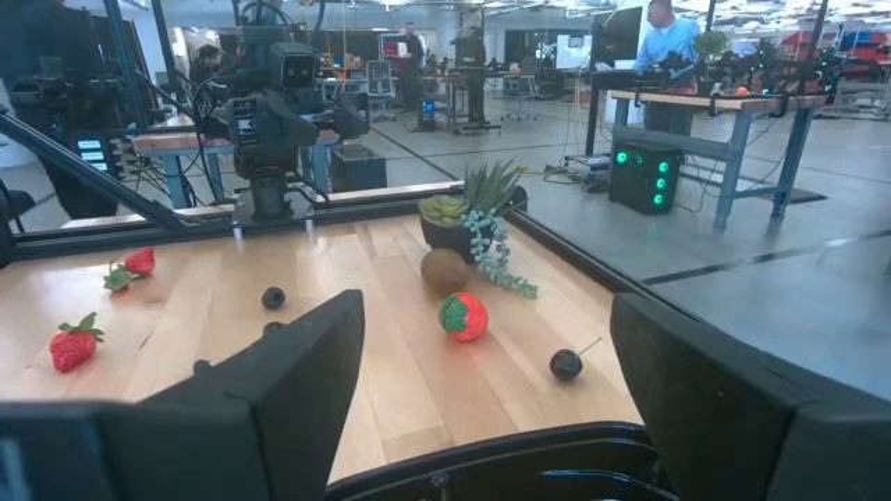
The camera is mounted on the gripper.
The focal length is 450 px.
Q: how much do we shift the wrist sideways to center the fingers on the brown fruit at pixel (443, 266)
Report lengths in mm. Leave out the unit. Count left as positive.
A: 11
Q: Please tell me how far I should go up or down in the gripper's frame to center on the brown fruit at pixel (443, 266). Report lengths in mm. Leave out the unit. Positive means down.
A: 136
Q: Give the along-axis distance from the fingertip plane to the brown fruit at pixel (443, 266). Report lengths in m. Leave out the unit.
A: 0.357
